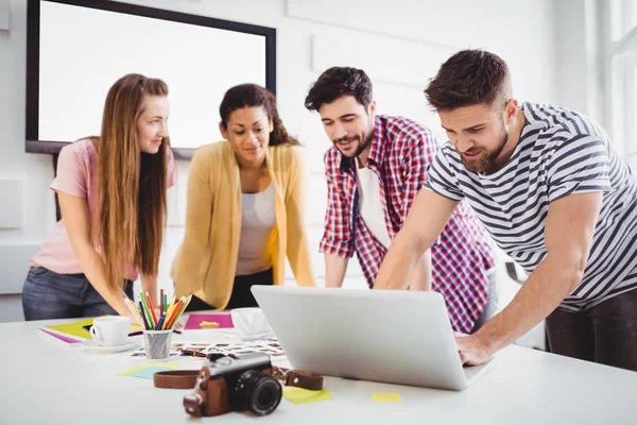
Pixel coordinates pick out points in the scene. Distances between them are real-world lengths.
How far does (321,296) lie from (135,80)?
123cm

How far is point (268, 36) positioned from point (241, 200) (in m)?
1.15

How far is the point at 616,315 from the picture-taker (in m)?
1.41

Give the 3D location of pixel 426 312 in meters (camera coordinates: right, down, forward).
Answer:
(0.16, 0.15, 0.82)

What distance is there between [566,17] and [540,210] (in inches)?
119

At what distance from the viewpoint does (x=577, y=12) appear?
12.1 feet

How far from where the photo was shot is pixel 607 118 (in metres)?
3.60

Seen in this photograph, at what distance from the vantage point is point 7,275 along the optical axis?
2.25 m

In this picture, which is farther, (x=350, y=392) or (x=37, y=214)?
(x=37, y=214)

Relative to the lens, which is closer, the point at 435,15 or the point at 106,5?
the point at 106,5

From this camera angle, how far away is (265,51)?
2.84m

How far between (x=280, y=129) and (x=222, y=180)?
35 centimetres

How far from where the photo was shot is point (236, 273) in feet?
6.95

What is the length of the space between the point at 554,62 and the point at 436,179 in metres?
2.87

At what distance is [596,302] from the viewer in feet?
4.81

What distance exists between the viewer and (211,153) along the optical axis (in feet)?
6.82

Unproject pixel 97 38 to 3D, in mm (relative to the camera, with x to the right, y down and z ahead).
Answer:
(-969, -760, 2445)

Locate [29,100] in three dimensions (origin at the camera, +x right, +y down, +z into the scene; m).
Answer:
(-1.19, -0.46, 2.30)

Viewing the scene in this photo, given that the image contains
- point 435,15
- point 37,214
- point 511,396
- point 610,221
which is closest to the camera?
point 511,396

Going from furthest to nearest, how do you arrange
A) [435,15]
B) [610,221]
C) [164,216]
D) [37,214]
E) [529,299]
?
[435,15], [37,214], [164,216], [610,221], [529,299]

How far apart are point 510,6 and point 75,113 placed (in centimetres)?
283

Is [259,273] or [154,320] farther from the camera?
[259,273]

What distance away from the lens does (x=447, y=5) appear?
344 cm
